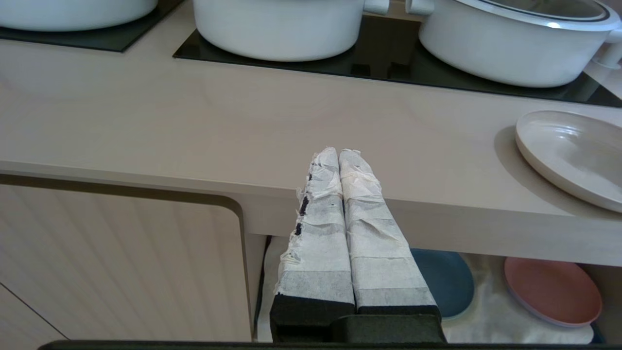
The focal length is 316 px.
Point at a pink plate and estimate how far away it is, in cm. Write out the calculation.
Location: (553, 291)
Edge pixels: (508, 288), (601, 298)
Size in pixels = √((601 − 508)² + (298 − 288)²) = 94 px
Actual size ≈ 20.3 cm
Depth = focal length × actual size / size in pixels = 316 × 20.3 / 94 = 68.2 cm
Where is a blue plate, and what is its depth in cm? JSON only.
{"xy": [447, 281], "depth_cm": 74.3}
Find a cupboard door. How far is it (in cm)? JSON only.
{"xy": [116, 262], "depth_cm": 45.1}
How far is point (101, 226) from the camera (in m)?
0.397
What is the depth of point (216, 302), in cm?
52.3
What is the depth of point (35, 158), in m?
0.328
